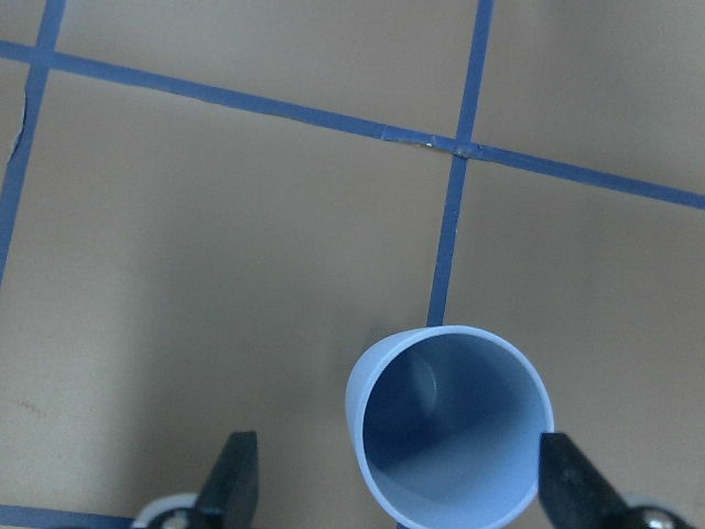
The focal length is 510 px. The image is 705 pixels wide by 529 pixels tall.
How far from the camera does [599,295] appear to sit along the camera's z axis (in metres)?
0.32

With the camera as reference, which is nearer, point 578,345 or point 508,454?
point 508,454

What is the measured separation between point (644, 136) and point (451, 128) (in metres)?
0.13

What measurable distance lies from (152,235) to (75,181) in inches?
1.96

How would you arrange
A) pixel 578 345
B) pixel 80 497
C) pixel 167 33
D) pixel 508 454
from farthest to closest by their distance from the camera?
pixel 578 345 → pixel 167 33 → pixel 80 497 → pixel 508 454

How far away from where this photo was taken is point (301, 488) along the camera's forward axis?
28.2 centimetres

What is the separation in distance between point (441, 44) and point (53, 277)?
26.0 cm

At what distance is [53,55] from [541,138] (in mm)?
287

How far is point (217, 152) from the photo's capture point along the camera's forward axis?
0.947 ft

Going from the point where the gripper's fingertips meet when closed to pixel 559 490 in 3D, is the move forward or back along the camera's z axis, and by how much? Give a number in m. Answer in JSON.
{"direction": "back", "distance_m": 0.027}

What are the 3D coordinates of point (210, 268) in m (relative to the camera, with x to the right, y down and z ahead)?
(-0.080, 0.001, 0.284)

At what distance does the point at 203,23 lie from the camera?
29.3cm

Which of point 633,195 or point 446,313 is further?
point 633,195

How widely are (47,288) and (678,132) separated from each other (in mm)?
392

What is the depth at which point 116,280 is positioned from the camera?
0.28 m

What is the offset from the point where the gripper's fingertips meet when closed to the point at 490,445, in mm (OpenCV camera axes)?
(49, 24, 71)

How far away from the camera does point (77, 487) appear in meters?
0.27

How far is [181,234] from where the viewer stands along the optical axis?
283mm

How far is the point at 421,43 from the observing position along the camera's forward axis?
312 millimetres

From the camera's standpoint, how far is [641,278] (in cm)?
32.2

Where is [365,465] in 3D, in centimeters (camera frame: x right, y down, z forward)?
(0.4, 7.3, 18.7)

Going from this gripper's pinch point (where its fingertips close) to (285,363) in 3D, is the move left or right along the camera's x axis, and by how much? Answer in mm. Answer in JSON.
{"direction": "left", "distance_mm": 51}

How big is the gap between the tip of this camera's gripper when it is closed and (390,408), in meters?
0.13

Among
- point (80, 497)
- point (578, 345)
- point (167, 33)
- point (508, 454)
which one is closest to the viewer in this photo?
point (508, 454)

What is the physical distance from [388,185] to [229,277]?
10.6 centimetres

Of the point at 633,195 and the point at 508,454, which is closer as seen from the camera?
the point at 508,454

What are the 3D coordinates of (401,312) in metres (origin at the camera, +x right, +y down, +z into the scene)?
(0.027, 0.027, 0.298)
